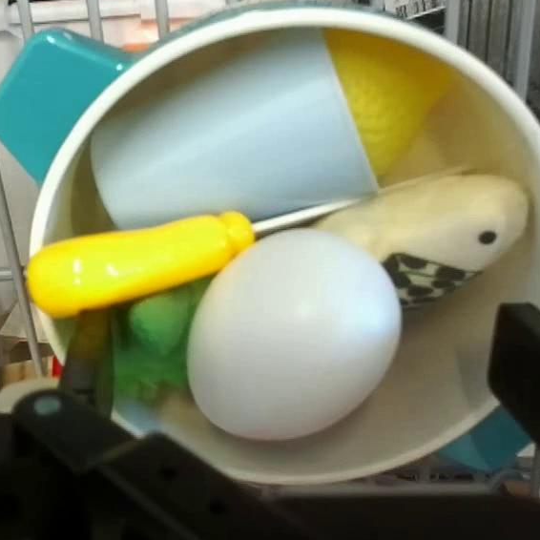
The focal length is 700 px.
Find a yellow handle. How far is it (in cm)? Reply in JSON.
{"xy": [100, 270], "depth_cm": 15.8}
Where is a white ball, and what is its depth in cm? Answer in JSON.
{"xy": [296, 322], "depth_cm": 14.8}
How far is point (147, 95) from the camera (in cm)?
16.4
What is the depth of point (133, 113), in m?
0.167
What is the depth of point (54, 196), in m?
0.162
